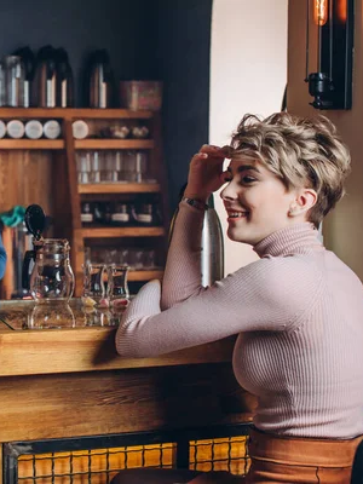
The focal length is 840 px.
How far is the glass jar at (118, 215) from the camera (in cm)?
521.1
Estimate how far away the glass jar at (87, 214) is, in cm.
520.9
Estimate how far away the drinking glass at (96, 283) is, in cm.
211.3
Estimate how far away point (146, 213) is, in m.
5.227
